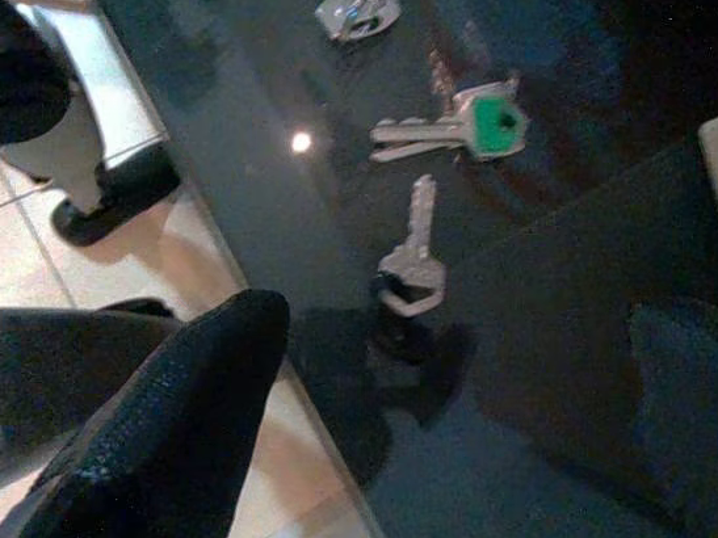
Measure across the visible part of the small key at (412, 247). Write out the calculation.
Actual size ≈ 4.4 cm
Opposite edges: (412, 190), (412, 316)
Size in pixels = 316 − 190 = 126 px
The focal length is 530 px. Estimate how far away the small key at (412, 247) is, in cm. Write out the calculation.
Depth = focal length × actual size ÷ size in pixels = 530 × 4.4 ÷ 126 = 18.5 cm
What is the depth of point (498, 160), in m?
0.194
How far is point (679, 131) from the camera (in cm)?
20.8
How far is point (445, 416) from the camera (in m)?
0.183
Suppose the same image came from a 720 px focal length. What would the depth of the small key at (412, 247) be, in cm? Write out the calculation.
Depth = focal length × actual size ÷ size in pixels = 720 × 4.4 ÷ 126 = 25.1 cm
